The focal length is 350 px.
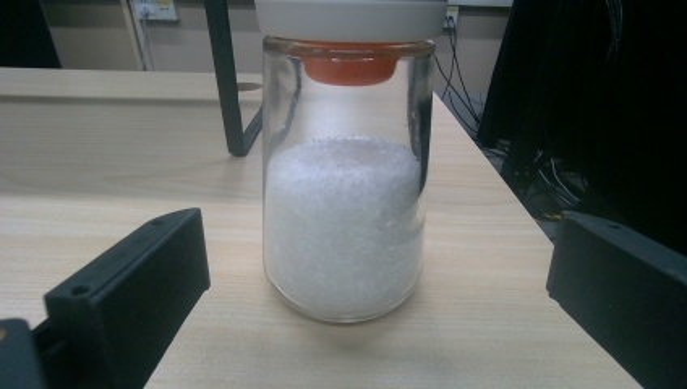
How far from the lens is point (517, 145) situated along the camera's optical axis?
1267 millimetres

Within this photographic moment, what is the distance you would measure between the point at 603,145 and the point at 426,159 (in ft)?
4.262

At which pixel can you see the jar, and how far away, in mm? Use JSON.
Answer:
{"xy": [345, 180], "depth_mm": 112}

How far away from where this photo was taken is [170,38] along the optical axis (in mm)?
1481

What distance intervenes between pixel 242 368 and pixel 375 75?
0.109 metres

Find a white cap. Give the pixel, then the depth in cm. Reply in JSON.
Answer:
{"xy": [352, 18], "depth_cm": 8.6}

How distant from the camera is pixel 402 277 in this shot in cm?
13.5

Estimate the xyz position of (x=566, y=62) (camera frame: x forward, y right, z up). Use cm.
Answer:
(111.9, 71.4, 42.3)

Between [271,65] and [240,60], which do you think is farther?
[240,60]

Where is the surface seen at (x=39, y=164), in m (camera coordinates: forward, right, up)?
(0.262, -0.228, 0.023)

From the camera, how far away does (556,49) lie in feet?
3.470

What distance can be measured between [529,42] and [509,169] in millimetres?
443

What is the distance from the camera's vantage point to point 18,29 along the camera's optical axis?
122.2 centimetres

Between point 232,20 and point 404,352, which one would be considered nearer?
point 404,352

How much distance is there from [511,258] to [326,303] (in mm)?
103

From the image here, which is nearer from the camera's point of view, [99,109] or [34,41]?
[99,109]

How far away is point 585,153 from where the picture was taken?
1241mm

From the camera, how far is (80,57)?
1.529 meters

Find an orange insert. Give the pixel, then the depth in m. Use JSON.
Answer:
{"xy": [352, 67], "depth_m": 0.097}

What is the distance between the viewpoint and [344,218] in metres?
0.115
